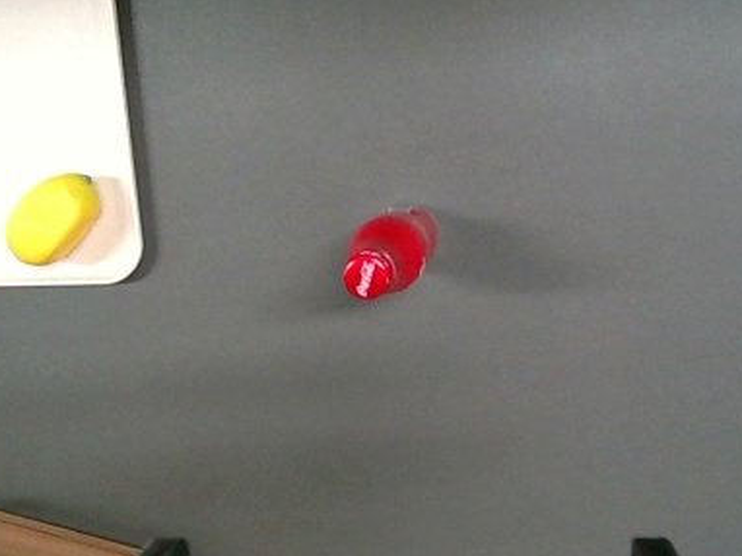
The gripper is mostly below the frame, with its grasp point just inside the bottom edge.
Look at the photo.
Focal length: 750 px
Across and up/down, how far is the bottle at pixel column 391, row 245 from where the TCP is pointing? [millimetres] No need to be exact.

left: 28 millimetres / up: 44 millimetres

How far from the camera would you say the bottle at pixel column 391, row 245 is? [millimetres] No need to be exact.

457 millimetres

